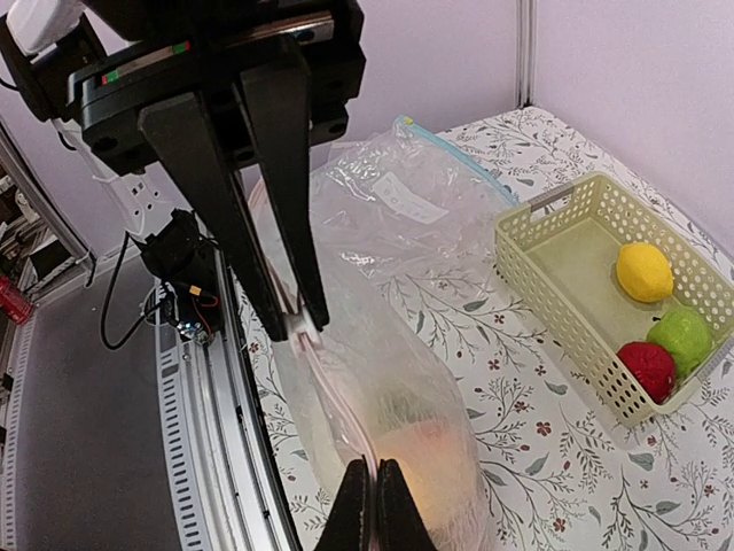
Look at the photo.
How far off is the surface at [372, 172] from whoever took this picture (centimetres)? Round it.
55
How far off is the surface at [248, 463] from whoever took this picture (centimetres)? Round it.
39
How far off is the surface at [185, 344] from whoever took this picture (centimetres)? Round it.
51
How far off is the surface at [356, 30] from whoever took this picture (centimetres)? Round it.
11
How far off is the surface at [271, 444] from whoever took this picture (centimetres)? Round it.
40
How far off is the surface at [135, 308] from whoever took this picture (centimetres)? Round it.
57
